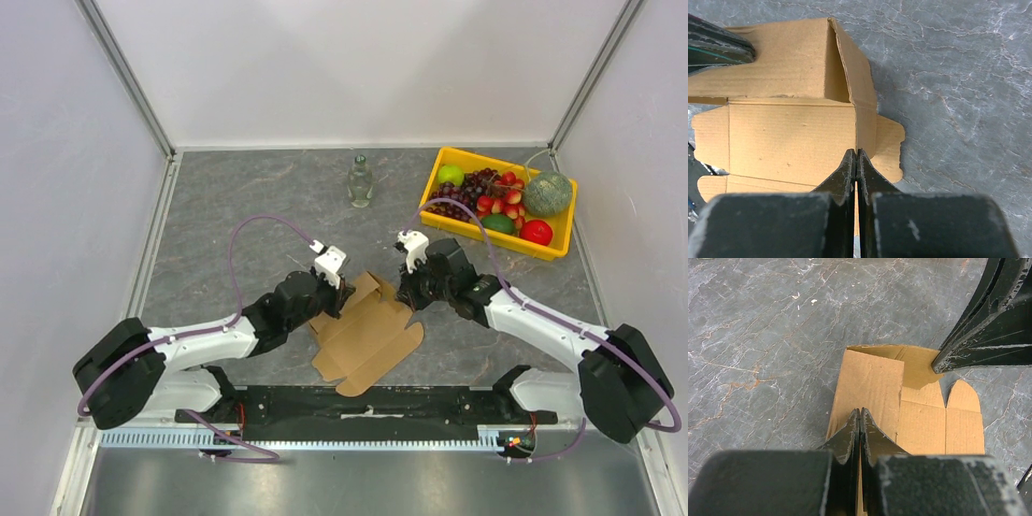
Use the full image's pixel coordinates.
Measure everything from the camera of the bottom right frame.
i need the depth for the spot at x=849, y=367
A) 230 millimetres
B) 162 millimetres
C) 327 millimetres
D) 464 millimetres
B
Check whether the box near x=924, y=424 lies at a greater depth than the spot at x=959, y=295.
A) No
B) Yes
A
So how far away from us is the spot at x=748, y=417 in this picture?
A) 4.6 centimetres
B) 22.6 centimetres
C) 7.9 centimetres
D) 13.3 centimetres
B
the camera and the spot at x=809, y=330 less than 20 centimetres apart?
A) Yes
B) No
B
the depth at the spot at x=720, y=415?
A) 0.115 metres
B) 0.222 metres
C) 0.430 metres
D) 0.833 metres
B
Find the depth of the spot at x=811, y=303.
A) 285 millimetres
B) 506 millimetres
A
